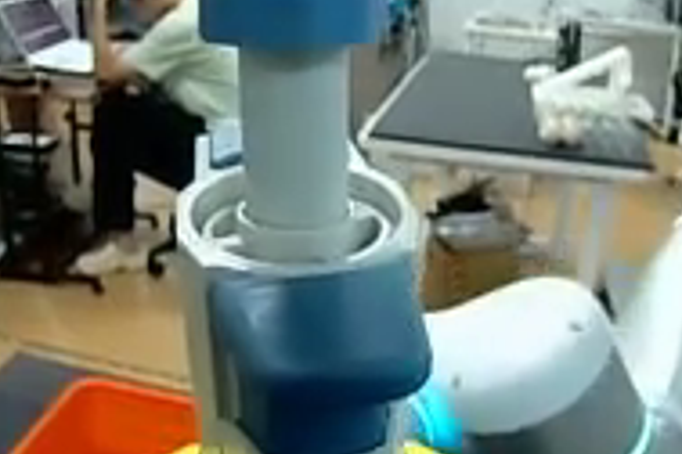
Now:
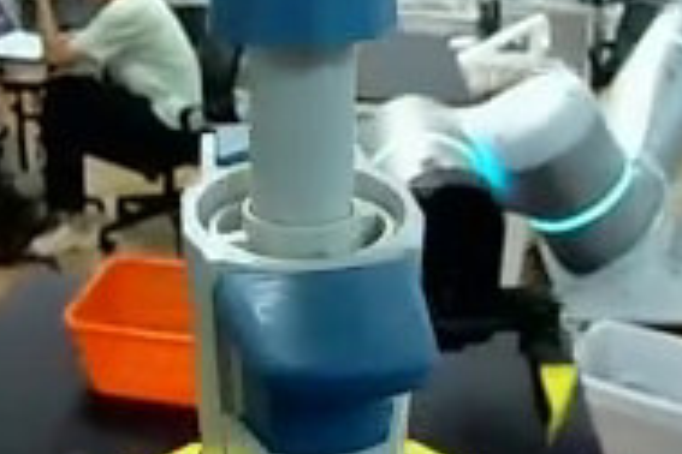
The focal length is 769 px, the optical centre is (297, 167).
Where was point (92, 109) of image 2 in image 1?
[141, 127]
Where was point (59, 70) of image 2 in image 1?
[109, 85]
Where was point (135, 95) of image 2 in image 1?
[188, 114]
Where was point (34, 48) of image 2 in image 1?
[85, 60]
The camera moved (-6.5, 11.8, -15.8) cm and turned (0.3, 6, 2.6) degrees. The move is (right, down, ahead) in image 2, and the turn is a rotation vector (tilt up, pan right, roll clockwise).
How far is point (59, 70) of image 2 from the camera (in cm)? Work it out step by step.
Same point in image 1: (109, 85)
Lens distortion: too large to triangulate
Estimated depth ≈ 252.8 cm
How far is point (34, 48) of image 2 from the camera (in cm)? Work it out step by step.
Same point in image 1: (85, 60)
Lens distortion: too large to triangulate
Estimated depth ≈ 265.2 cm
